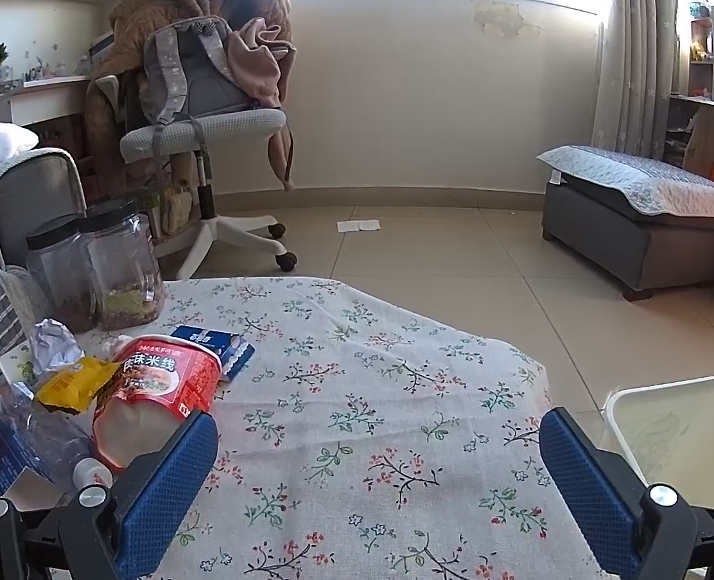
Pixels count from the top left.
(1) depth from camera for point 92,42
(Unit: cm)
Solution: 130.9
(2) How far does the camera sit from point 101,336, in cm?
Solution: 45.6
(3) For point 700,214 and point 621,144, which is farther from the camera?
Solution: point 621,144
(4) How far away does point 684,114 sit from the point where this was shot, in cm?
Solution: 116.6
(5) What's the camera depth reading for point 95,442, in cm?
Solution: 24.4
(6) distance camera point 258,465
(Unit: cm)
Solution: 28.4
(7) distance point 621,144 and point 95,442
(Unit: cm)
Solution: 186.2
